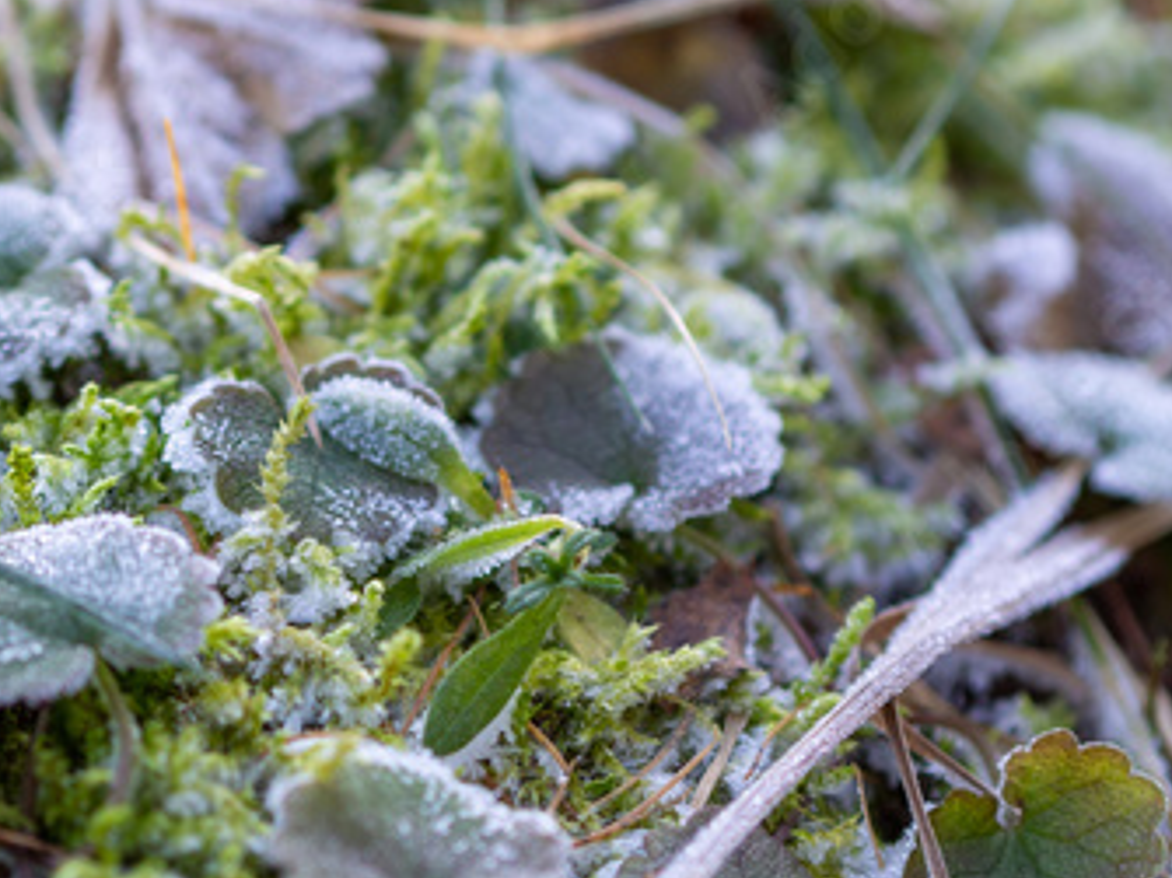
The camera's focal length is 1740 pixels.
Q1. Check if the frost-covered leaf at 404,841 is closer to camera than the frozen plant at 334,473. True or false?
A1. True.

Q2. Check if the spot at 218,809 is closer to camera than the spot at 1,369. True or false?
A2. True.

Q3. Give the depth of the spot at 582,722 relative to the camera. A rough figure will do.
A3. 0.14 m.

